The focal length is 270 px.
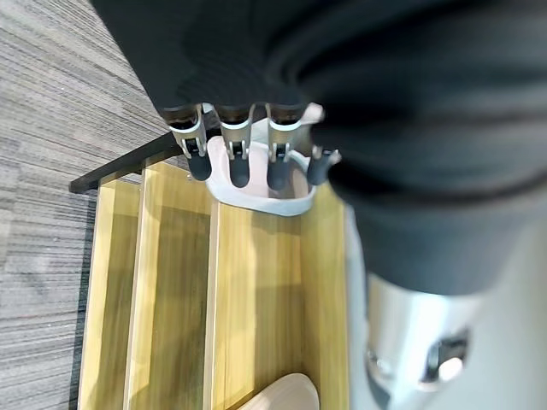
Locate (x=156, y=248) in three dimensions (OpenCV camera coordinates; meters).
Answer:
(-0.200, 0.044, 0.430)

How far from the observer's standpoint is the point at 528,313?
29.0cm

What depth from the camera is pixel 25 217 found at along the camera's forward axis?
0.503 m

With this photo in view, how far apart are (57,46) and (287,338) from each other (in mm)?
753

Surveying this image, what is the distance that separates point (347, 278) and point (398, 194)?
0.385m

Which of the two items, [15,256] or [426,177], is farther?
[15,256]

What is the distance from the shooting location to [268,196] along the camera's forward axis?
1.158 feet

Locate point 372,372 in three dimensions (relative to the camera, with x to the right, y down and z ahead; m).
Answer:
(0.043, 0.070, 0.123)

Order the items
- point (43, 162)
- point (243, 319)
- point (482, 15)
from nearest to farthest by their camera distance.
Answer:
point (482, 15)
point (243, 319)
point (43, 162)

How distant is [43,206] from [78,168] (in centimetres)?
10.5

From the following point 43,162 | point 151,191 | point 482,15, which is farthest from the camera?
point 43,162

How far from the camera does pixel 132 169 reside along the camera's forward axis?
0.430 metres

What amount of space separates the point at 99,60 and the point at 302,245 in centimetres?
64.8

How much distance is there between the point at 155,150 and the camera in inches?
14.44

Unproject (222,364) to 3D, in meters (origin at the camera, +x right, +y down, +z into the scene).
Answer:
(-0.067, 0.167, 0.310)

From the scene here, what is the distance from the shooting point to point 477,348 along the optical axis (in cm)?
32.6

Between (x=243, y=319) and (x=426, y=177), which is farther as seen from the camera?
(x=243, y=319)

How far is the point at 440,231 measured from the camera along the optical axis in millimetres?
58

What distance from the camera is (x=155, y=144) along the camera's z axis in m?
0.368

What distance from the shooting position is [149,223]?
16.70 inches

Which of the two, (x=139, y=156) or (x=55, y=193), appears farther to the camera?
(x=55, y=193)

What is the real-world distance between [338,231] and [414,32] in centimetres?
40.5

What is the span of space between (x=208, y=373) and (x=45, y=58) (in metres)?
0.693
